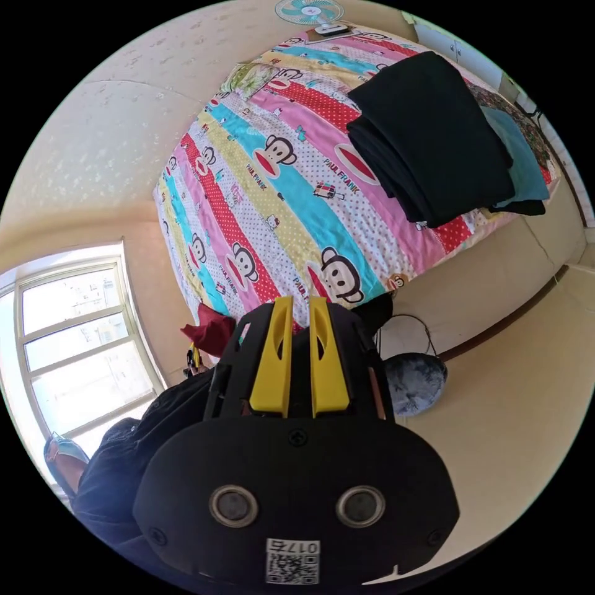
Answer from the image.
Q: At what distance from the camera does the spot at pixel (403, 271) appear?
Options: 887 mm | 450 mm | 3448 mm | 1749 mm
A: 450 mm
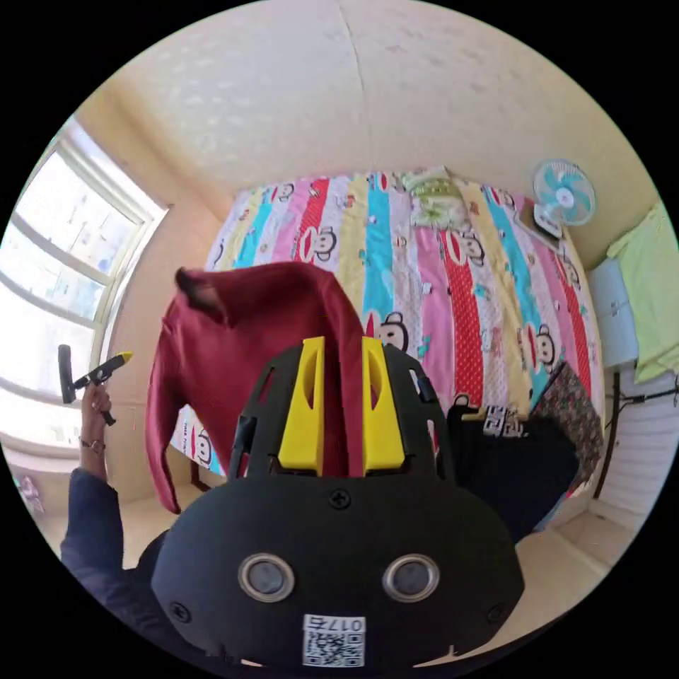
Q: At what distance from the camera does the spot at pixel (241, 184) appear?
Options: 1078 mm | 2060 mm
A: 1078 mm
